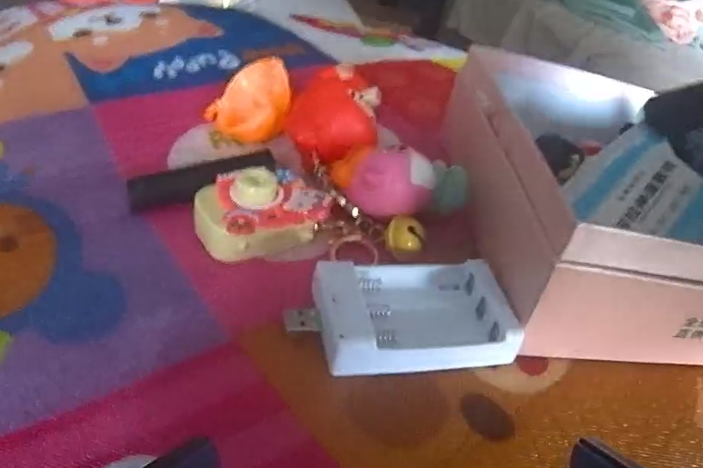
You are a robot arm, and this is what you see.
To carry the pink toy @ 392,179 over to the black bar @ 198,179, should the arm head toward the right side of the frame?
no
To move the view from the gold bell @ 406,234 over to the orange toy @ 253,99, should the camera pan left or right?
left
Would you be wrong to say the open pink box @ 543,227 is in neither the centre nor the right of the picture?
yes
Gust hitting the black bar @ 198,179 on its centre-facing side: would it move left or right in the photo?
left
